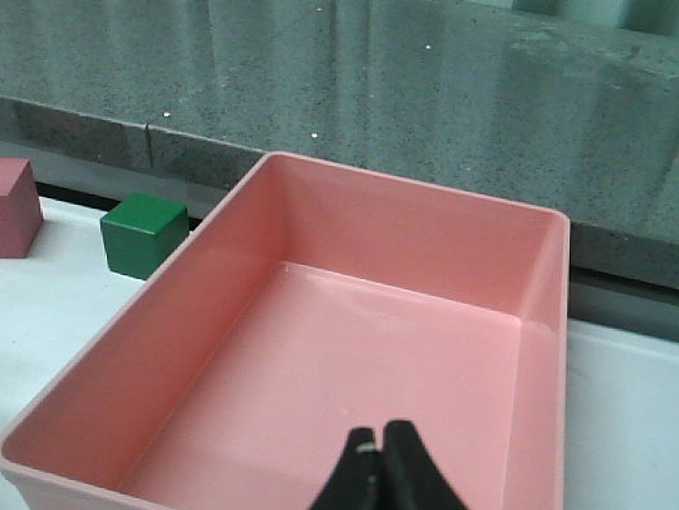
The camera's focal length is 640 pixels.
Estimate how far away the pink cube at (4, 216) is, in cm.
50.9
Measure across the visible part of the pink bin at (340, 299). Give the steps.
Actual span ~ 25.5 cm
Opposite edges: (55, 378), (564, 390)
Apparent span = sqrt((564 - 55)**2 + (390 - 378)**2) = 509 px
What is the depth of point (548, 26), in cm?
92.1
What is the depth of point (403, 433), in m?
0.108
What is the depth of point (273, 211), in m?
0.519
